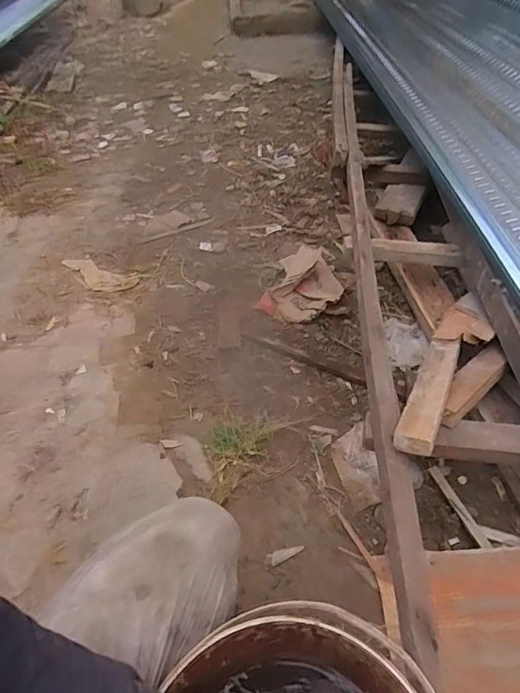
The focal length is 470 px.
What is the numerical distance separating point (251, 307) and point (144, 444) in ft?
1.68

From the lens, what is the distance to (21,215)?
5.709 feet

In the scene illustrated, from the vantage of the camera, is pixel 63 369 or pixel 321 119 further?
pixel 321 119

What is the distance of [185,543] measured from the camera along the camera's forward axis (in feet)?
1.90

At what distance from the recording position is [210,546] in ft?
1.95

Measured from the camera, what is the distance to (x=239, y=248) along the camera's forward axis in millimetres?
1573

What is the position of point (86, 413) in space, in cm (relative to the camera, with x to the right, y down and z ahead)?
(-40.8, 15.7, 110.4)

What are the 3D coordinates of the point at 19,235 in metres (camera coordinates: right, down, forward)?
(-0.827, -0.381, 1.618)

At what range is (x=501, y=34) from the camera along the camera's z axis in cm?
209.2

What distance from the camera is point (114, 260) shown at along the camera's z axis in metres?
1.52

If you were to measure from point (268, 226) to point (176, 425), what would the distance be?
84.9 cm

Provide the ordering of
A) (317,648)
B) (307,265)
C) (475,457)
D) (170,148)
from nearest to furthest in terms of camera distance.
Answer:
(317,648), (475,457), (307,265), (170,148)

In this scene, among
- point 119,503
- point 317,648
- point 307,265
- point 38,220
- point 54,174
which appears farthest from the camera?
point 54,174

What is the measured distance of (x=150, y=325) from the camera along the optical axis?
1.30m

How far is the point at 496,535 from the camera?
35.18 inches

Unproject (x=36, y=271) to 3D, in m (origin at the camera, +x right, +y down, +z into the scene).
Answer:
(-0.702, -0.236, 1.479)

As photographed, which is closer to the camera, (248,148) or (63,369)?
(63,369)

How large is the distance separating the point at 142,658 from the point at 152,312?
979mm

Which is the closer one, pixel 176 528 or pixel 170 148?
pixel 176 528

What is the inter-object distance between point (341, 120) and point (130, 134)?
109.8cm

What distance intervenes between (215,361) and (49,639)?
866mm

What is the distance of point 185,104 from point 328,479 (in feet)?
7.33

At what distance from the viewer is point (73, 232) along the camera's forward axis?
1.65m
